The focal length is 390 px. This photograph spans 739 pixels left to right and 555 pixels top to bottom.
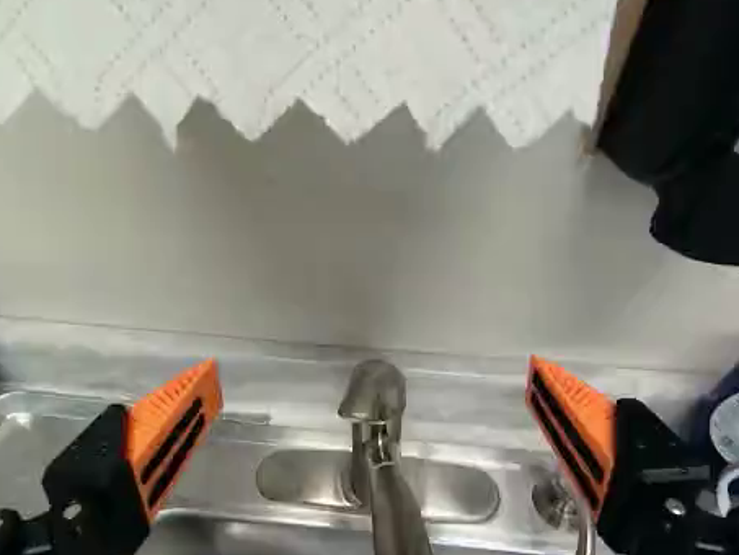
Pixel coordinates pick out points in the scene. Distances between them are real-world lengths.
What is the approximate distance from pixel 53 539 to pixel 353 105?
0.433 feet

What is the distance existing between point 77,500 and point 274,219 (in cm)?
27.1

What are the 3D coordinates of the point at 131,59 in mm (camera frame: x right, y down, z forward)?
(-58, -53, 93)

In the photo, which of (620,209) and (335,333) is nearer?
(620,209)

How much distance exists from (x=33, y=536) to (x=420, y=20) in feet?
0.536

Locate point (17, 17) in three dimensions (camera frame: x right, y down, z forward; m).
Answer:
(-0.085, -0.063, 0.091)

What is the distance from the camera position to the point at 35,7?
9.0 centimetres

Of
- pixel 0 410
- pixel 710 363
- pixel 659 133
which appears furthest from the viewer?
pixel 0 410

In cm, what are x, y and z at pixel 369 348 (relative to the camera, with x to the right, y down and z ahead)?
(-0.1, 8.3, 45.1)

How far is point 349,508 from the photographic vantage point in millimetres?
406

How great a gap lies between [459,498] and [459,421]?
3.35 inches

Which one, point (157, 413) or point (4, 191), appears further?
point (4, 191)

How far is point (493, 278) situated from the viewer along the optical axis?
37.0 cm

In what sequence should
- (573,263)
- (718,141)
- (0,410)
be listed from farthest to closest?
(0,410) → (573,263) → (718,141)

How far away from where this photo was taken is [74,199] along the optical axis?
35.6cm

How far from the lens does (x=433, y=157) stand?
0.297 metres

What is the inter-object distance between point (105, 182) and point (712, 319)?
0.584m

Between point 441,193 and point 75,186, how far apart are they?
1.062ft

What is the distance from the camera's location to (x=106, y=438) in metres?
0.120

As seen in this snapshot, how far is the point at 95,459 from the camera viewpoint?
11.2 centimetres

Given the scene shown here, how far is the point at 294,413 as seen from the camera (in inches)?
19.16

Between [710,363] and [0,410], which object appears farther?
[0,410]

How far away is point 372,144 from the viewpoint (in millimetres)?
297
